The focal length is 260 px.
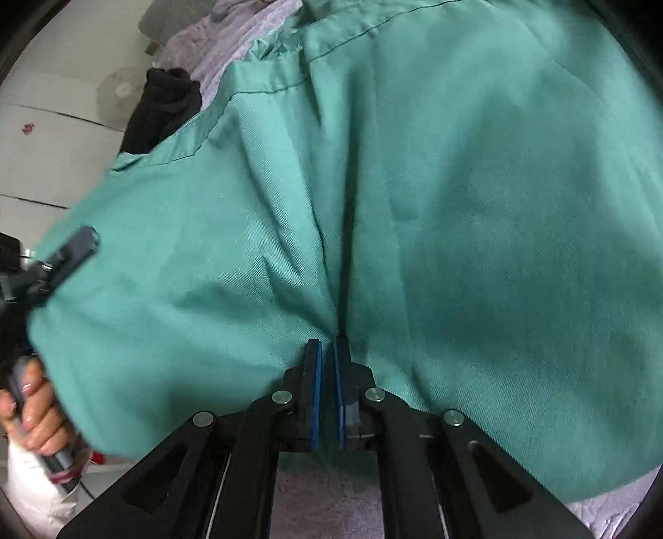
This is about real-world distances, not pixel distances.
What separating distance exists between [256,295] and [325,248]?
44mm

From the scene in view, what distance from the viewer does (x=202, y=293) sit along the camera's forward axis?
0.424ft

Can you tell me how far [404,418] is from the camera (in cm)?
6.7

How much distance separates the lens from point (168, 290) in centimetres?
13.0

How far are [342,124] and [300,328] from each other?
0.12 m

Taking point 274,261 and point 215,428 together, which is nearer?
point 215,428

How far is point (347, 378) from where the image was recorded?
0.09 metres

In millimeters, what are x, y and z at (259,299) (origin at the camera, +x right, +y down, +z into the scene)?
(-35, 9, 131)

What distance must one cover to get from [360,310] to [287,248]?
48 millimetres

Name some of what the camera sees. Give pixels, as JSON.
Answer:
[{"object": "green garment", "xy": [435, 216]}]

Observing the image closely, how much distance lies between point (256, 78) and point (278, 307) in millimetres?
169

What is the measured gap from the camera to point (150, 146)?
31.6cm

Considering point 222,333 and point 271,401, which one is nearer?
point 271,401

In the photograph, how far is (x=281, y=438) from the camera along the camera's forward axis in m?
0.07

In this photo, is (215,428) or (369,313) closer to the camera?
(215,428)

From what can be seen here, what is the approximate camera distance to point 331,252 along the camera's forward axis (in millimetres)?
131

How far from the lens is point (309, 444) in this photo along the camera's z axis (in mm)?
66

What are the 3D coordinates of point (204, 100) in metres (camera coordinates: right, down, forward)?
(-0.221, -0.328, 0.333)
